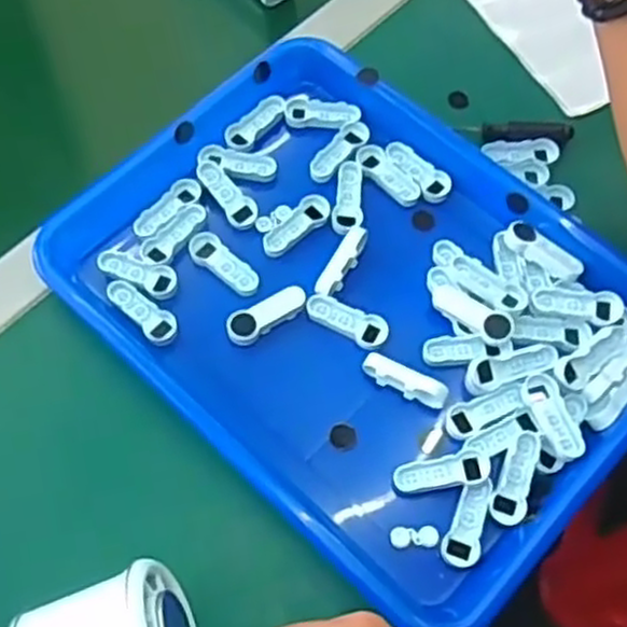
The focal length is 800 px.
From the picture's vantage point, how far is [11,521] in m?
0.445

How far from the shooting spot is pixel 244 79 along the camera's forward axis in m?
0.530

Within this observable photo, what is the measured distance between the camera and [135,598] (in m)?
0.294

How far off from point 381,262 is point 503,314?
80 mm

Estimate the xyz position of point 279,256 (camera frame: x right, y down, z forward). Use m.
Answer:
(-0.021, -0.035, 0.499)

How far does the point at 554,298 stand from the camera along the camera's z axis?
1.576 feet

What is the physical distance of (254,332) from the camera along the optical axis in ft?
1.557

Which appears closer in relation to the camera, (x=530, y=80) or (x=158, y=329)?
(x=158, y=329)

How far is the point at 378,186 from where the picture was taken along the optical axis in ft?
1.717

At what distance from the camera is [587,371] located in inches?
18.10

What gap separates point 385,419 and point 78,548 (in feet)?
0.621

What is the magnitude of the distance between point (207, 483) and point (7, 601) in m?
0.123

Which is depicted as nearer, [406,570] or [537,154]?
[406,570]

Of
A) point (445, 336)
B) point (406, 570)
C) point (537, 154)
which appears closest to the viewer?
point (406, 570)

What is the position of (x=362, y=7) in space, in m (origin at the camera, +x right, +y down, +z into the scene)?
(0.037, -0.231, 0.609)

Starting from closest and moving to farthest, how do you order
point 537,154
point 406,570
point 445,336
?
point 406,570, point 445,336, point 537,154

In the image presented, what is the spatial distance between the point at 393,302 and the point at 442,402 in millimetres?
69

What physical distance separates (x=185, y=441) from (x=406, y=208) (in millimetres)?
203

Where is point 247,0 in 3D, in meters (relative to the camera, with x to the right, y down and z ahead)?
(-0.051, -0.239, 0.615)

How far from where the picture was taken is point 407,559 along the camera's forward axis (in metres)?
0.427

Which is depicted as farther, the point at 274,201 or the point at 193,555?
the point at 274,201

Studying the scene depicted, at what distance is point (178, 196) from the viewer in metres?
0.511

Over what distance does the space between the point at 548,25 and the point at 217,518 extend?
41.3 cm
